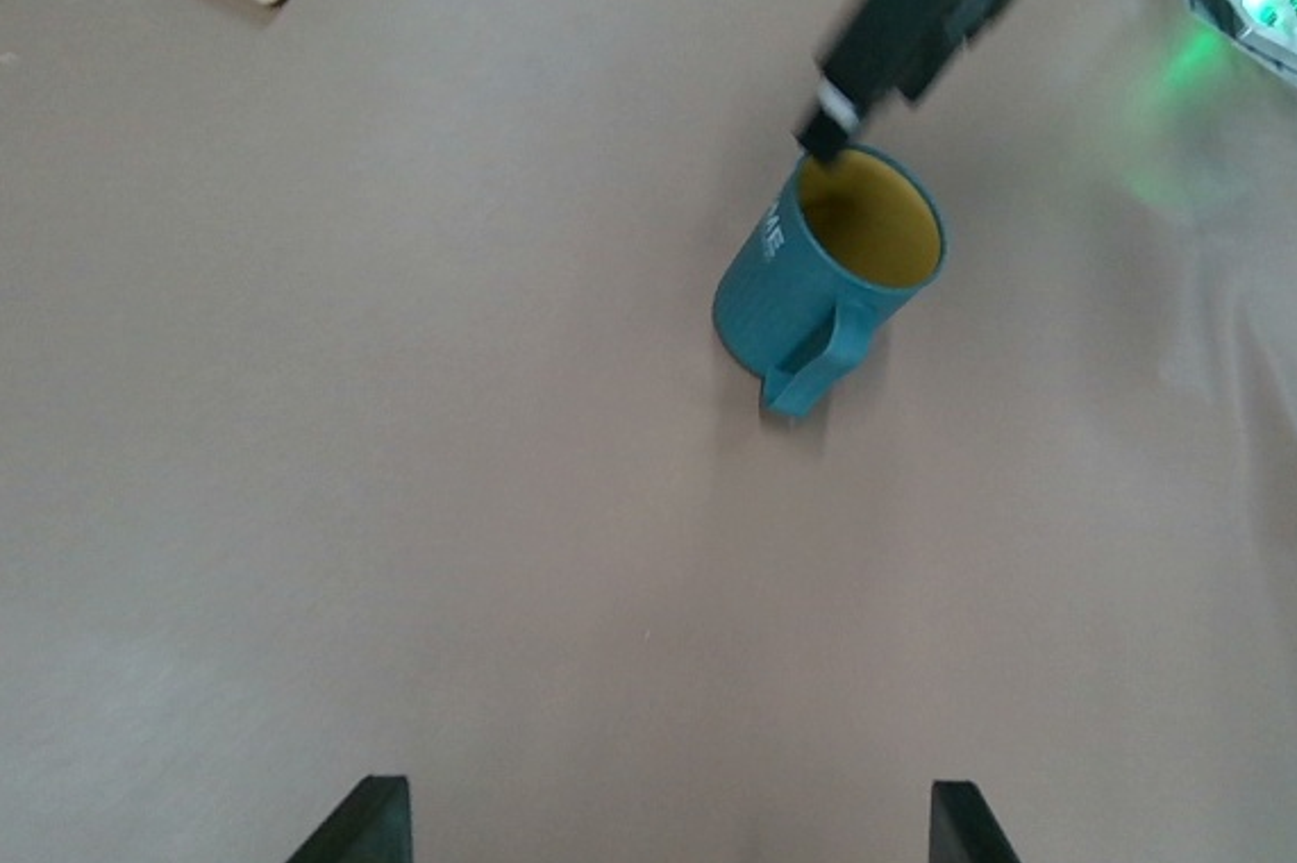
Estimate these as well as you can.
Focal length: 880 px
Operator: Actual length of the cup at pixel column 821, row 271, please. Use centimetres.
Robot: 11.9 centimetres
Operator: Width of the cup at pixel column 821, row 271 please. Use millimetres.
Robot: 70 millimetres
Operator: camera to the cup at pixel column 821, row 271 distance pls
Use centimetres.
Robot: 37.0 centimetres
